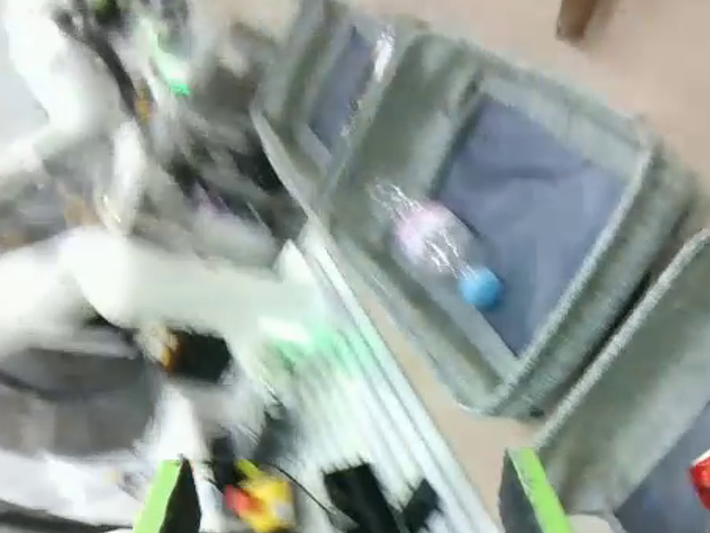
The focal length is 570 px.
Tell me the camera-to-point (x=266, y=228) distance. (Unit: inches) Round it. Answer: 98
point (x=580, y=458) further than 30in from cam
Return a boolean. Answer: false
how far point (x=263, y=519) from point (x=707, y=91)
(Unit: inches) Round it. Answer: 33
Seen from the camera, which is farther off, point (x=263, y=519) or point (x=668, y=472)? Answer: point (x=263, y=519)
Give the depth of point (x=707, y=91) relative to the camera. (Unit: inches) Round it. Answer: 14
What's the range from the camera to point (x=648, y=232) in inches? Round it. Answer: 12
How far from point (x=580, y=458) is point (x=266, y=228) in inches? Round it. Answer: 88
